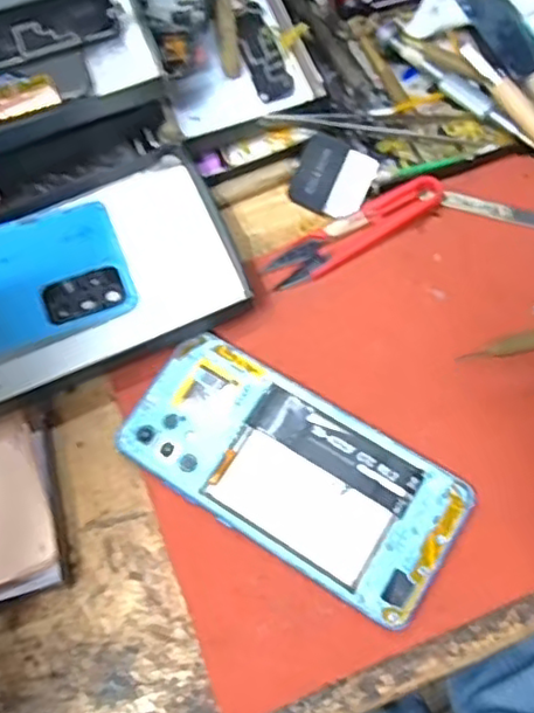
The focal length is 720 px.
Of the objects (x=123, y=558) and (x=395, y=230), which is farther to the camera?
(x=395, y=230)

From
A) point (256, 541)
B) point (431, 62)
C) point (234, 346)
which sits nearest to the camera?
point (256, 541)

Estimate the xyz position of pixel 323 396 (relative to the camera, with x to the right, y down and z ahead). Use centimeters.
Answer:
(2.7, 1.9, 34.2)

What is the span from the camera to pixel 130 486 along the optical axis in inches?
13.54

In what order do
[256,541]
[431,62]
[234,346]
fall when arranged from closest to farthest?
[256,541], [234,346], [431,62]

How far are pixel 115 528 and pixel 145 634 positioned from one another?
49 mm

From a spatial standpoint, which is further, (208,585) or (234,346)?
(234,346)

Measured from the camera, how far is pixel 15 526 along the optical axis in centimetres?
33.6

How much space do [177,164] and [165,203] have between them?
23 mm

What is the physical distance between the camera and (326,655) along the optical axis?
0.306 m

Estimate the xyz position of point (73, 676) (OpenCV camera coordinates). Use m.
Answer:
(-0.084, 0.139, 0.315)

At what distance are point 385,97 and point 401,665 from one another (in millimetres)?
291

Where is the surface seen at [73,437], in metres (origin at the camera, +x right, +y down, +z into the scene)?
(-0.096, 0.040, 0.357)

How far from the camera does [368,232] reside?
370 millimetres

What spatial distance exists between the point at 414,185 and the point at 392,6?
12.6 centimetres

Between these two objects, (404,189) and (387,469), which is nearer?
(387,469)

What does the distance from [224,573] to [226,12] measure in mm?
306

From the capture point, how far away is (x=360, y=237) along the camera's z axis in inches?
14.55

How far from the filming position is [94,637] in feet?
1.053

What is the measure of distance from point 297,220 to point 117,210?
0.096m

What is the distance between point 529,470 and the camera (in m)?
0.323

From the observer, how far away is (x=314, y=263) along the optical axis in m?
0.369

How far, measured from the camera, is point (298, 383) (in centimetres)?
34.5
